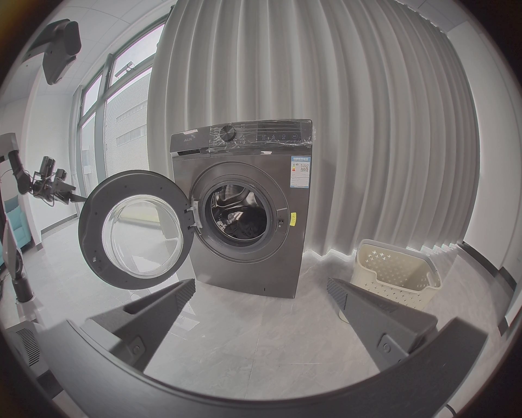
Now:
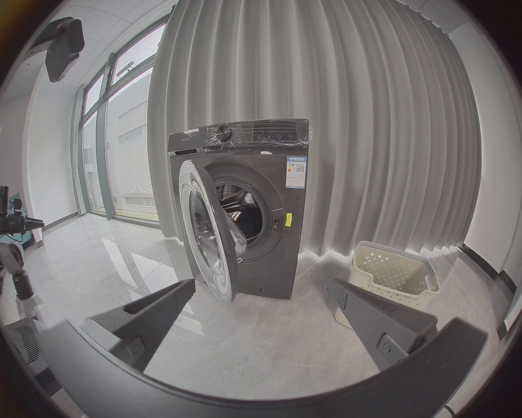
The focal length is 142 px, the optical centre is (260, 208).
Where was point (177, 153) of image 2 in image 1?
[180, 153]
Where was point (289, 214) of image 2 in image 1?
[293, 213]
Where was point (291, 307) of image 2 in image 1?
[295, 306]
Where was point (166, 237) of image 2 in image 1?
[167, 238]
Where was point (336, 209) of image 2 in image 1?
[337, 208]
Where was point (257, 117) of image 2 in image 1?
[258, 118]
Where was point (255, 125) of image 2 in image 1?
[259, 126]
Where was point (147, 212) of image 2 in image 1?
[148, 214]
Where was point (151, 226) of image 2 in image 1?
[151, 227]
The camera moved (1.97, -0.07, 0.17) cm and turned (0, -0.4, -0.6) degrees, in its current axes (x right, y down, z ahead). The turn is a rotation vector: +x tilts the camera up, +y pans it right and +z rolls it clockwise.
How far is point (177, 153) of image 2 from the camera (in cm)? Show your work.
Same point in image 1: (180, 153)
Lens distortion: too large to triangulate
Estimated depth ≈ 53.3 cm
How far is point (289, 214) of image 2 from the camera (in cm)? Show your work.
Same point in image 1: (293, 213)
Lens distortion: small
With the camera's turn undone = (293, 213) rotated by (0, 0.4, 0.6) degrees = (294, 213)
Parallax in x = 294 - 289 = 5 px, too small to triangulate
Estimated depth ≈ 51.8 cm
